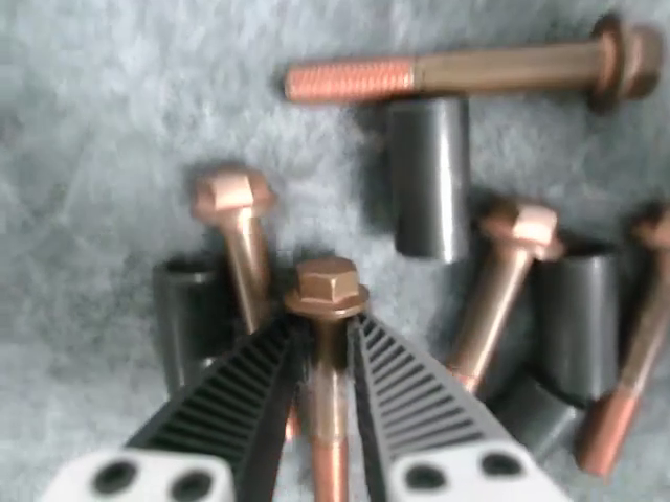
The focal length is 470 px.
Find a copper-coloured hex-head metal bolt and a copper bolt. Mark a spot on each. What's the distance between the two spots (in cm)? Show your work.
Copper-coloured hex-head metal bolt: at (519, 227), depth ≈ 9.9 cm
Copper bolt: at (329, 295), depth ≈ 10.5 cm
Gap across the image ≈ 4.3 cm
Depth gap = 10.5 - 9.9 = 0.6 cm
Total distance = √(gap across the image² + depth gap²) = √(4.3² + 0.6²) = 4.3 cm
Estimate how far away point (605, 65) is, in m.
0.09
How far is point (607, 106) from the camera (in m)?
0.10
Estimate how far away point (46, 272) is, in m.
0.12
